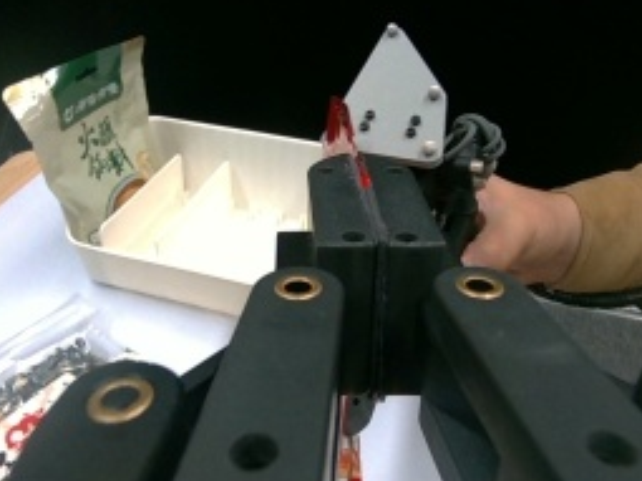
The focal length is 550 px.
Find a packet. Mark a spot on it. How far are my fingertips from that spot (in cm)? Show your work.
Where the fingertips would meet: pixel (343, 203), depth ≈ 10.8 cm
Packet: pixel (81, 104), depth ≈ 41.9 cm
Ahead = object depth - fingertip depth = 41.9 - 10.8 = 31.1 cm
Right of the fingertips ≈ -18.8 cm
Down from the fingertips ≈ -9.0 cm
Distance = √(ahead² + right² + down²) = √(31.1² + (-18.8)² + (-9.0)²) = 37.4 cm
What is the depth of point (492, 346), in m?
0.065
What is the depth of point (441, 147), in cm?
23.9
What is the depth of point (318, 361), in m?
0.063
